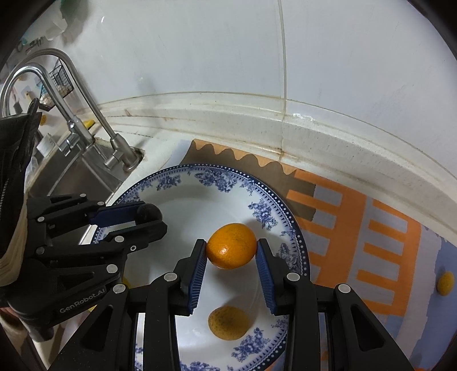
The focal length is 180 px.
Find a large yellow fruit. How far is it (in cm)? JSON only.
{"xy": [232, 246], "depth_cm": 10.2}
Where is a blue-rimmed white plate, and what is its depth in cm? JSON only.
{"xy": [199, 199], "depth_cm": 17.0}
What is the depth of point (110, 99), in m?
0.302
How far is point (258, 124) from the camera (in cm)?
18.1
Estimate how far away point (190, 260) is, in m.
0.087
